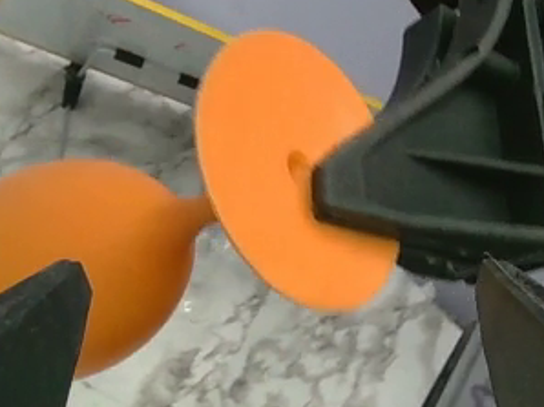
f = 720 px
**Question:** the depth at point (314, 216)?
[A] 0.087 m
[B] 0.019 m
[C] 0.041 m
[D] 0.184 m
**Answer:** D

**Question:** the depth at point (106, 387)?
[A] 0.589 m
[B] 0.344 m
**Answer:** A

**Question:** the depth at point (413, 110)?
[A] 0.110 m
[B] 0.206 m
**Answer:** B

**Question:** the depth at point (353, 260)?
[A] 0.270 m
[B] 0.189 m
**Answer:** B

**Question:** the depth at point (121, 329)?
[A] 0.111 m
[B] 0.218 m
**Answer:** B

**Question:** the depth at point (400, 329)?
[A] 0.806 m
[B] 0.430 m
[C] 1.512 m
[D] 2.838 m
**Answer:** A

